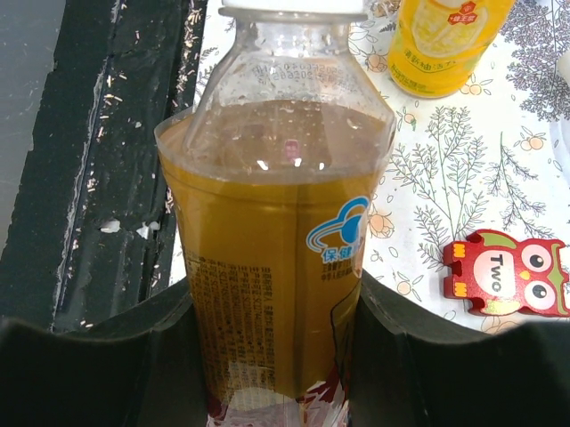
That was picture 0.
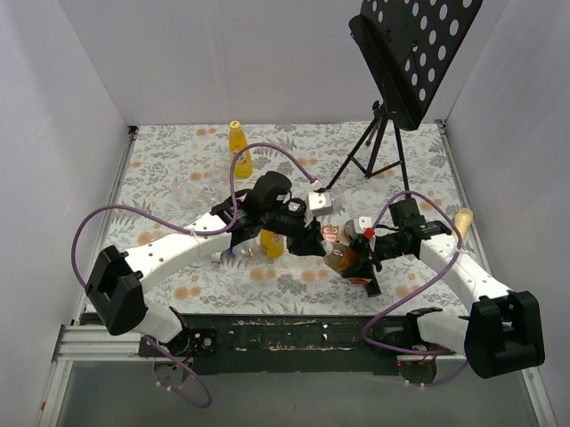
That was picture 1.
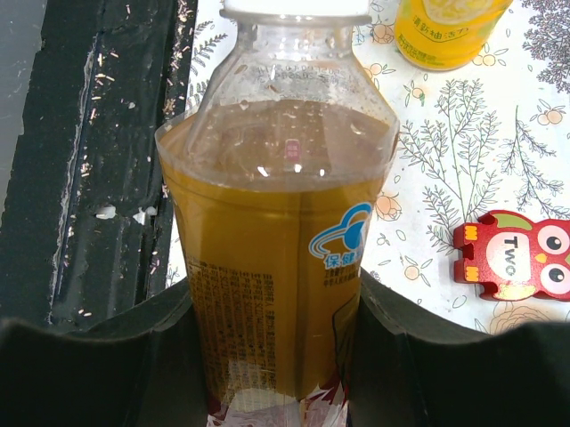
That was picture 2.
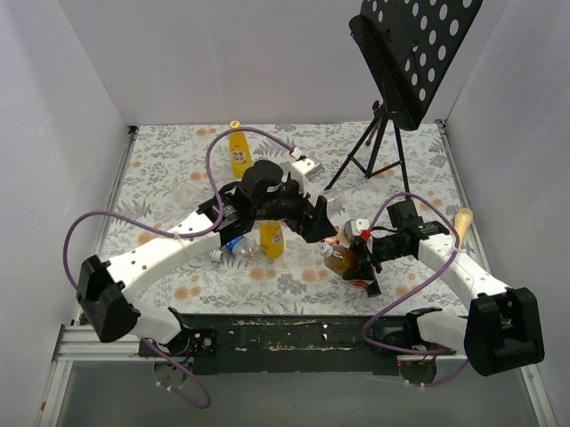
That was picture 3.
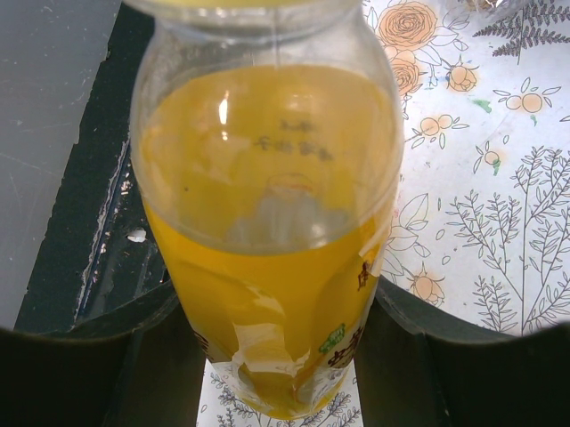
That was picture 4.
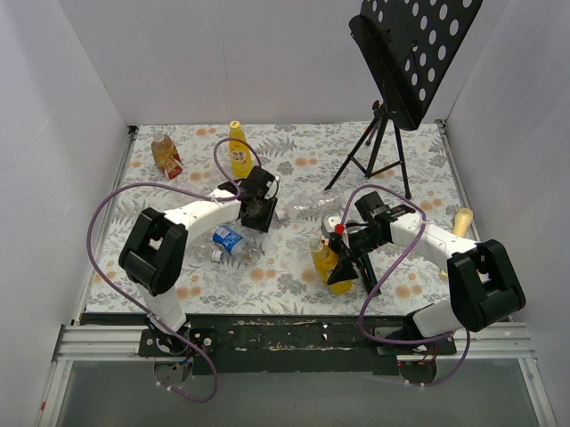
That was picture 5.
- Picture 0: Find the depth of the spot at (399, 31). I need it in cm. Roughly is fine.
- 24cm
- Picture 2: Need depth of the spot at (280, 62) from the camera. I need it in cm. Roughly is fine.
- 7cm
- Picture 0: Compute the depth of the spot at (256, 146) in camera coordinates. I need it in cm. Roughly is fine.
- 7cm
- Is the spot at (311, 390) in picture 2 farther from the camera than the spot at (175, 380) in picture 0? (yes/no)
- yes
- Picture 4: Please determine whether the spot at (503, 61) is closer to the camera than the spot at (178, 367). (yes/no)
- no
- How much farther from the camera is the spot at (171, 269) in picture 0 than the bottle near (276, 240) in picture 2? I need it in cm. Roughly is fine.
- 19cm
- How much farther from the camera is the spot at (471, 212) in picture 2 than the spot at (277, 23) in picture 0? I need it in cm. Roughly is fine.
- 17cm
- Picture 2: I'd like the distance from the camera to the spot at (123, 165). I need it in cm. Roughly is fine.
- 28cm
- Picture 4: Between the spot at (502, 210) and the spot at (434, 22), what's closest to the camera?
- the spot at (502, 210)
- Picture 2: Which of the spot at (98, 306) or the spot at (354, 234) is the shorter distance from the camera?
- the spot at (354, 234)
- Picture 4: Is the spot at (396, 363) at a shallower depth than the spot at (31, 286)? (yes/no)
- yes
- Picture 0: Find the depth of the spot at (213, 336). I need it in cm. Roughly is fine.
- 9cm
